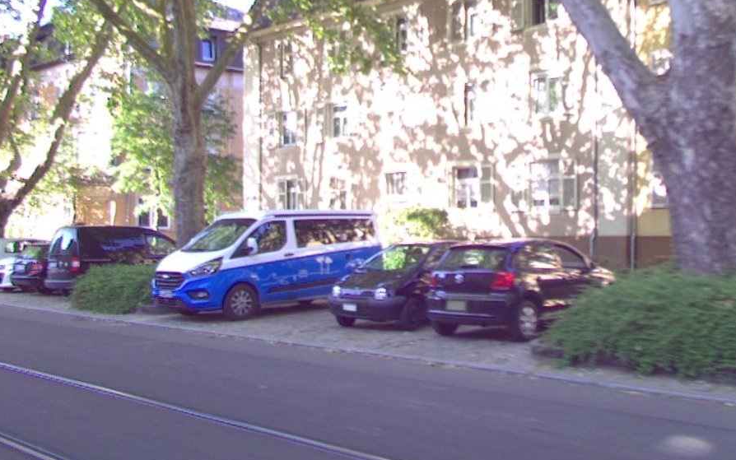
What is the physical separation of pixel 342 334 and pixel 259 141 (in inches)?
978

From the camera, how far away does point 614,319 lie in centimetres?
926

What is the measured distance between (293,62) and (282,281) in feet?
68.0

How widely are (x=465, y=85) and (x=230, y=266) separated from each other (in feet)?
50.3

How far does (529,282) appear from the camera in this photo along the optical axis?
1148cm

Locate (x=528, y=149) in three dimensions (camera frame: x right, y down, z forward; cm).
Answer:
(523, -255, 2628)

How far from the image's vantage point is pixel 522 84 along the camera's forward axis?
2647 cm

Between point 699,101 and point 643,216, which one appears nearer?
point 699,101

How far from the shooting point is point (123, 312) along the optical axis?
17.3 m

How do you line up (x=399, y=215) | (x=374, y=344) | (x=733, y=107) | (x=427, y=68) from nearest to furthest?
(x=733, y=107) < (x=374, y=344) < (x=399, y=215) < (x=427, y=68)

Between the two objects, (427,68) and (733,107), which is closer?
(733,107)

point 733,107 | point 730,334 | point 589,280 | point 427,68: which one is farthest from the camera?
point 427,68

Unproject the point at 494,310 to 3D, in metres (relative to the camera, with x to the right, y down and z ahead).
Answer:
(1.77, 1.10, 11.35)

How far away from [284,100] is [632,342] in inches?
1115

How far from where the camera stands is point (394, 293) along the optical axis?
42.9 ft

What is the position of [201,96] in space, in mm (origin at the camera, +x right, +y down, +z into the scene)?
(-3776, -2981, 19216)

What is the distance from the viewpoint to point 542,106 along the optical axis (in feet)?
86.6

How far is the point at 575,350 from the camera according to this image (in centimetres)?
947

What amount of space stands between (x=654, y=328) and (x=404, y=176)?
72.1ft

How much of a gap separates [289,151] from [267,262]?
65.3 feet

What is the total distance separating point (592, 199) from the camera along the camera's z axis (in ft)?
80.4

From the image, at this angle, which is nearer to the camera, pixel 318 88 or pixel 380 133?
pixel 380 133

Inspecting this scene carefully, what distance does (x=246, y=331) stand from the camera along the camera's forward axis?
14341 millimetres
